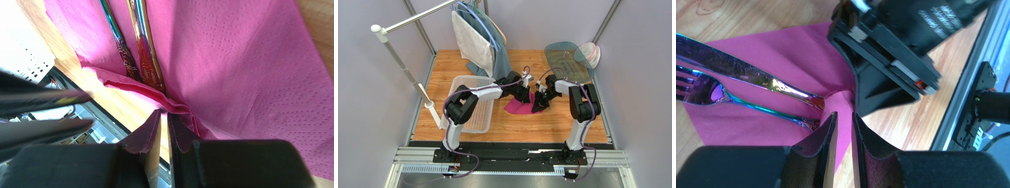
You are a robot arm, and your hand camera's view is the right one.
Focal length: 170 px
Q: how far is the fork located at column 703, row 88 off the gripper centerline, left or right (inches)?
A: Left: 4.7in
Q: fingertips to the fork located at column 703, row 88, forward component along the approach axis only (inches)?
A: 0.5in
